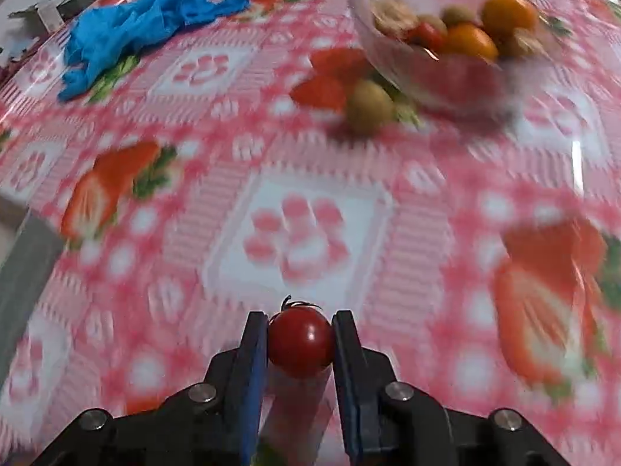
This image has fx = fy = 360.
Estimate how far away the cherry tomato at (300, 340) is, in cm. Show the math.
Actual span ≈ 2.5 cm
Edge pixels: (300, 302), (300, 378)
Span in the image = 378 - 302 = 76 px
Depth = focal length · actual span / span in the image = 360 · 2.5 / 76 = 11.8 cm
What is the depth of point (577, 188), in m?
0.14
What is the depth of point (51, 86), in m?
0.32
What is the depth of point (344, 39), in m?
0.24
